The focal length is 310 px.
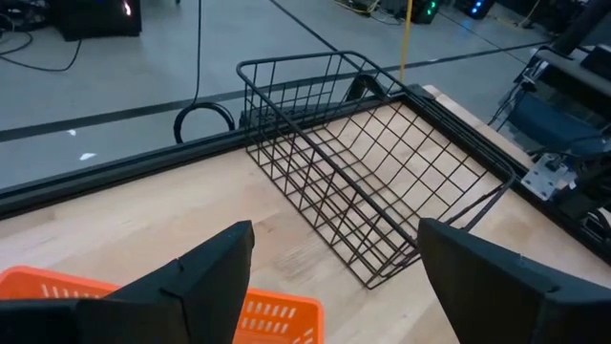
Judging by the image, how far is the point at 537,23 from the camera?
516.4 centimetres

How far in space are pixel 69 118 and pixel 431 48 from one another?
3.660 meters

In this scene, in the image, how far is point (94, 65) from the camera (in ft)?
5.890

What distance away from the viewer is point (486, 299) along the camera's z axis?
0.072 metres

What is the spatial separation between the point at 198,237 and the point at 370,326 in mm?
200

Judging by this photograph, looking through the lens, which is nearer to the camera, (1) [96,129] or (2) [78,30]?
(1) [96,129]

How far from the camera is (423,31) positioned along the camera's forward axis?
404.9 cm

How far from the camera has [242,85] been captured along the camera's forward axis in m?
2.114

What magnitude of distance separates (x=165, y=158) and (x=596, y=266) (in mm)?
660

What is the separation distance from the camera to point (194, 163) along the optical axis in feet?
1.273

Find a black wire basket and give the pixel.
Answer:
[372,182]

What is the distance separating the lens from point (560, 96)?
0.835m

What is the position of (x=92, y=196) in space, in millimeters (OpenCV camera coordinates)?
(-225, 22, 319)

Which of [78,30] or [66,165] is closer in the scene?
[66,165]

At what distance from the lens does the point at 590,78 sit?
0.772 meters

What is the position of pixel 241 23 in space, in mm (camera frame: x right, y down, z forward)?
(-610, -1381, 2798)

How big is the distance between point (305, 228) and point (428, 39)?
4.174 metres

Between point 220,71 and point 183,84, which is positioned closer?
point 183,84
